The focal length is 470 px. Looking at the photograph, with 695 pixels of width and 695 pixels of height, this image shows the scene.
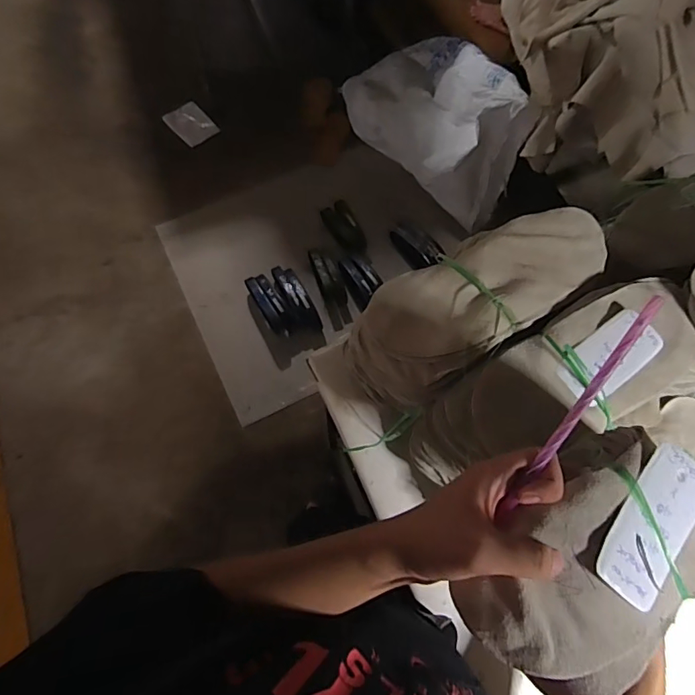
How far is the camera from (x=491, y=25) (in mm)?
2043

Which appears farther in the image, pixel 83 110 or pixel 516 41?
pixel 83 110

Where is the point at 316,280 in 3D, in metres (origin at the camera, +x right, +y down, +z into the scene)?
(-0.111, -0.238, 1.687)

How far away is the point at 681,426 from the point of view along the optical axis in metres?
0.533

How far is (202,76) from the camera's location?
2.000 metres

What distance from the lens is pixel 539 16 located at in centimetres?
132.1

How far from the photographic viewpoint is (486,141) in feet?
5.249

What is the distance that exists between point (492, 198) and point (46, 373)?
168.4cm

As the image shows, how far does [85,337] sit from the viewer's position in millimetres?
1682

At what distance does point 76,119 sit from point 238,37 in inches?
31.12

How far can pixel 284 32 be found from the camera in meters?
2.201

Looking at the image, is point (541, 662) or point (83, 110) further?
point (83, 110)

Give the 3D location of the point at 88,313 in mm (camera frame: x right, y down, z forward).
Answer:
(-937, -123, 1717)

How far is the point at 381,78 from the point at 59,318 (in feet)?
4.864

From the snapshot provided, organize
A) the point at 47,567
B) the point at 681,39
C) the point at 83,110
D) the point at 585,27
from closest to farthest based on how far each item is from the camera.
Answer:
the point at 681,39 < the point at 585,27 < the point at 47,567 < the point at 83,110

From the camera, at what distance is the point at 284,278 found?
1631 millimetres

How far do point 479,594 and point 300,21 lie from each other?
2507 millimetres

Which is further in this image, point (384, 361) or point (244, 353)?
point (244, 353)

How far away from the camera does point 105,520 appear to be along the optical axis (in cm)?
149.9

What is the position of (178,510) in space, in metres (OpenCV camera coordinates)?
(-0.539, 0.520, 1.509)

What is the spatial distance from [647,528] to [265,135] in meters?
1.991

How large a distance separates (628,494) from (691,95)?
110.4cm

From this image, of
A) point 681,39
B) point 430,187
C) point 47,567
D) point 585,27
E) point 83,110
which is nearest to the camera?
point 681,39
